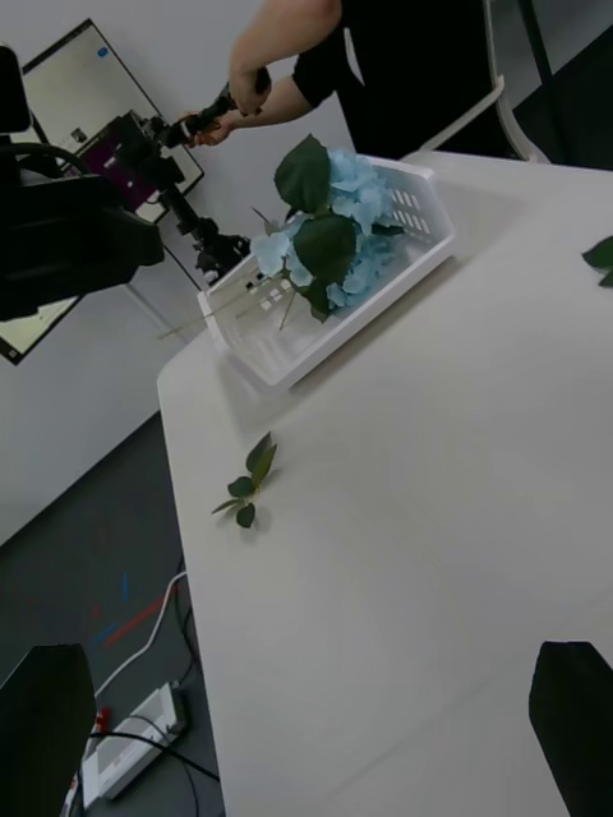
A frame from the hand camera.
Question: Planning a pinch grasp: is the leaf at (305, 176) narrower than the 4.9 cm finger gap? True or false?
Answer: False

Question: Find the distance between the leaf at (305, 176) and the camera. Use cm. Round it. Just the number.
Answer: 70

